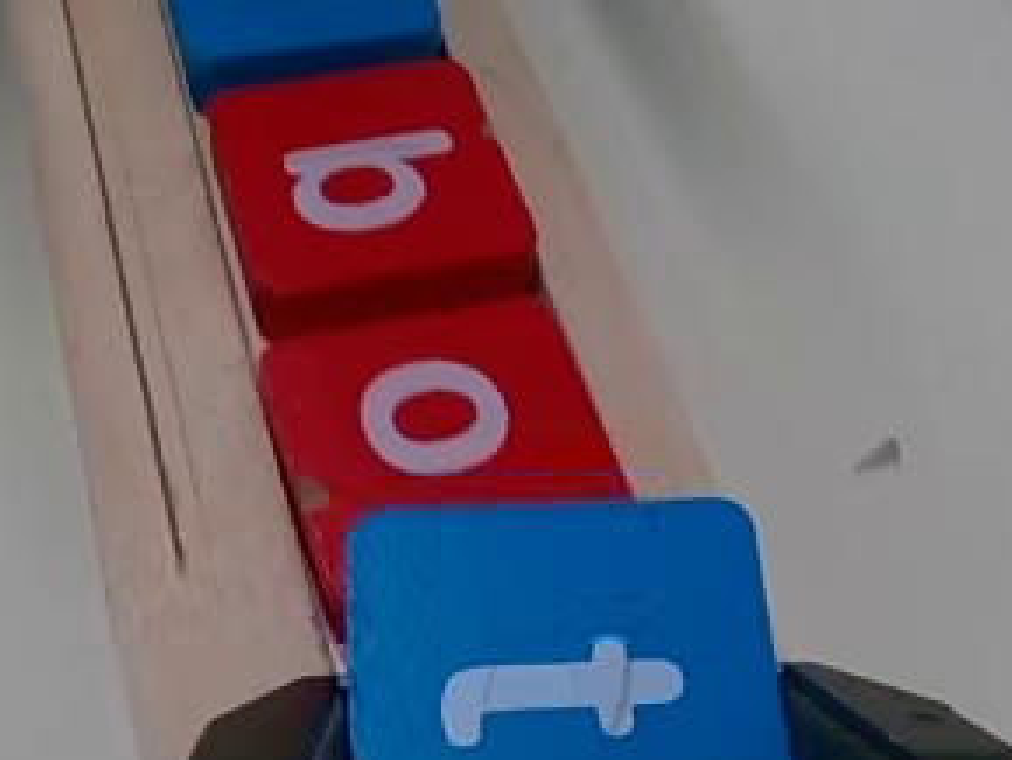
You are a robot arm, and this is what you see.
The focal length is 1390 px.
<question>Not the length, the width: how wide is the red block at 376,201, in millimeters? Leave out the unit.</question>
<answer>31</answer>
